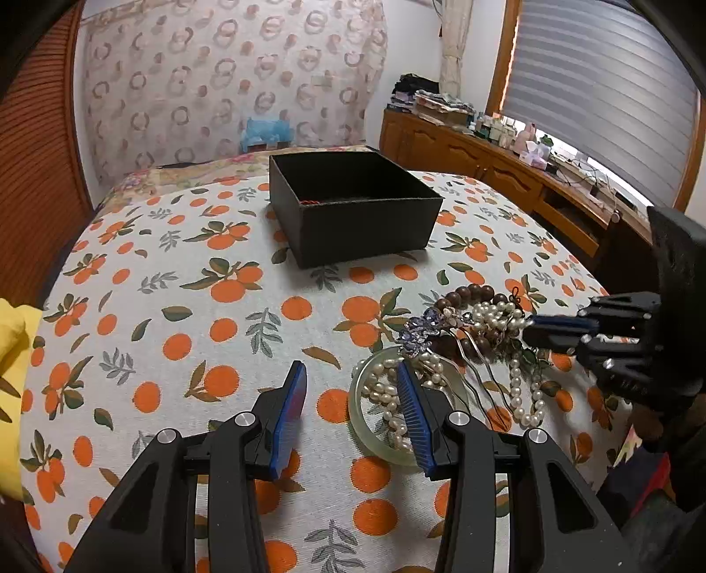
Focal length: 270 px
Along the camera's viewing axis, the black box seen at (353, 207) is 7.4 in out.
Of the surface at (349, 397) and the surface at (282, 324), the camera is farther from the surface at (282, 324).
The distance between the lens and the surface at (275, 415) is 3.3 in.
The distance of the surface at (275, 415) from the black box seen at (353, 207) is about 5.9 in.
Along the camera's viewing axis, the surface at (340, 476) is 4.5 in out.
